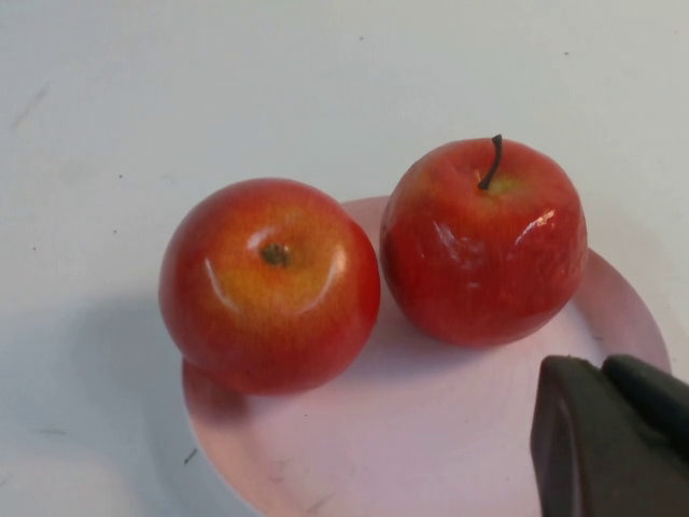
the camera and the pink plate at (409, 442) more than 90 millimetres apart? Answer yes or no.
yes
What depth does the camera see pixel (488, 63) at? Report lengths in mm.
343 millimetres
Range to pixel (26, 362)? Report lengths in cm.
23.0 centimetres
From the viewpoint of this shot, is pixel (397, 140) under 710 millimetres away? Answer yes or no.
yes
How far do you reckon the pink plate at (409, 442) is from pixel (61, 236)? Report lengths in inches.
6.4 inches
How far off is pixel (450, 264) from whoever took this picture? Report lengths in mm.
185 millimetres
